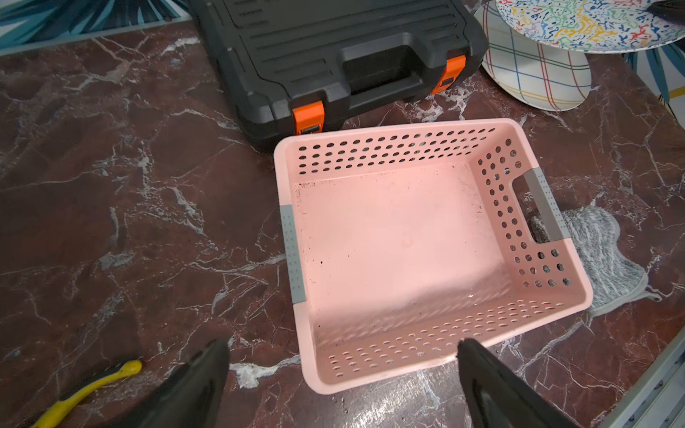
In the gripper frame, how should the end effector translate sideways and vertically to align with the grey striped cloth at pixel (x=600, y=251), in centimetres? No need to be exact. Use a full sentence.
To center the grey striped cloth at pixel (x=600, y=251) on the tool axis, the gripper moves 35 cm to the right and 10 cm down.
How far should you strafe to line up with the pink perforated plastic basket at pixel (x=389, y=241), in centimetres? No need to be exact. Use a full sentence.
The left-right offset of the pink perforated plastic basket at pixel (x=389, y=241) with respect to the end effector is 6 cm to the right.
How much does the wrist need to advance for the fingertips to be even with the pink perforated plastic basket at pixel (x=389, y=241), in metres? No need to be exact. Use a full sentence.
Moving straight along its axis, the tool tip reaches the level of the pink perforated plastic basket at pixel (x=389, y=241) after 0.20 m.
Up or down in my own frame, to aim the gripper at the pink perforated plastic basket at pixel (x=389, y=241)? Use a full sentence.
In gripper coordinates, pointing straight at the pink perforated plastic basket at pixel (x=389, y=241) requires the gripper to move down.
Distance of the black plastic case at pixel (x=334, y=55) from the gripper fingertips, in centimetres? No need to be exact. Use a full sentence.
From the fingertips, the distance to the black plastic case at pixel (x=334, y=55) comes to 29 cm.
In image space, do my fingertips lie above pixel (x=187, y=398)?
Yes.
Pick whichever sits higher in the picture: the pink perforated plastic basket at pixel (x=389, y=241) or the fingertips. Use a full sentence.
In the picture, the pink perforated plastic basket at pixel (x=389, y=241) appears higher than the fingertips.
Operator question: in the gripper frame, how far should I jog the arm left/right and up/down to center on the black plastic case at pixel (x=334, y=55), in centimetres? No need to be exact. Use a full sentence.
In the gripper's own frame, pointing the fingers straight at the black plastic case at pixel (x=334, y=55) calls for a shift of 1 cm to the left and 12 cm up.
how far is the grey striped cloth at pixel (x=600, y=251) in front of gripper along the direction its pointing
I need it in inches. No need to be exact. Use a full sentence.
In the gripper's forward direction, the gap from the tips to the grey striped cloth at pixel (x=600, y=251) measures 8 in.
